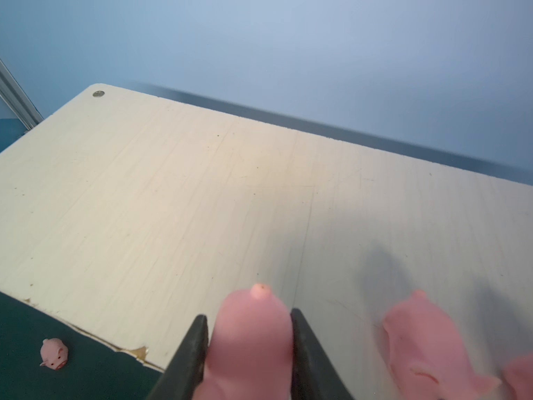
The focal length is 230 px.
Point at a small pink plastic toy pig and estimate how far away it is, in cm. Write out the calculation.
Location: (439, 384)
Endpoints: (398, 387), (460, 337)
Size in the image = √((460 − 398)² + (387 − 337)²) = 80 px
Actual size ≈ 3.5 cm
Distance from the camera = focal length × actual size ÷ size in the image = 230 × 3.5 ÷ 80 = 10.1 cm
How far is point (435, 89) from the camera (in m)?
0.267
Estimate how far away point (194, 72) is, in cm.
35.3
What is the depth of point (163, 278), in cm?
14.2
